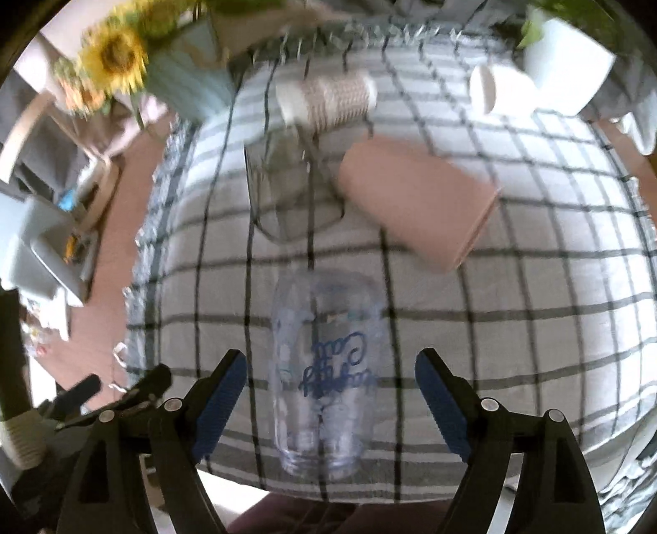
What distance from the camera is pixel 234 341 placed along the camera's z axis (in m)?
0.205

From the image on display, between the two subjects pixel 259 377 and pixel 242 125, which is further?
pixel 242 125

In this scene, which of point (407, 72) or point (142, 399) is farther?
point (407, 72)

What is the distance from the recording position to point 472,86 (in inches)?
8.72

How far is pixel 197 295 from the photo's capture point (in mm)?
228

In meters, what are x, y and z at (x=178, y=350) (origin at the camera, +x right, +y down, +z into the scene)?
(-0.150, 0.081, 0.215)

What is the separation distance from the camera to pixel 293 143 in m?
0.194

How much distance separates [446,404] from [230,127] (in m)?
0.377

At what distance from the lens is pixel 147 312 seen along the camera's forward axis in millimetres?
239

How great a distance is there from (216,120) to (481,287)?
40.4cm

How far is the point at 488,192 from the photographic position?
0.409 feet

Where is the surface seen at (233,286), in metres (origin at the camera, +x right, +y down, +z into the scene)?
(-0.086, 0.016, 0.221)

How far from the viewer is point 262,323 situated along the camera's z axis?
20.4 cm

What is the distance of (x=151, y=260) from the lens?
0.260 m

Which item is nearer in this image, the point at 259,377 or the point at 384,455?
the point at 384,455

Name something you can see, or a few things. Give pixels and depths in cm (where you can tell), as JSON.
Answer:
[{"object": "sunflower vase", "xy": [180, 79]}, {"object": "pink cup", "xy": [419, 205], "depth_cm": 14.5}, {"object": "checked cloth", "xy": [515, 330], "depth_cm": 15.6}, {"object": "small white cup", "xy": [494, 90], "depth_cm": 17.9}, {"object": "smoky clear cup", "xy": [285, 192]}, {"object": "patterned paper cup", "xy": [327, 100], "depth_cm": 21.0}]

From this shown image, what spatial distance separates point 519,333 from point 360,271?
0.139 meters

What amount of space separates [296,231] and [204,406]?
0.568 feet
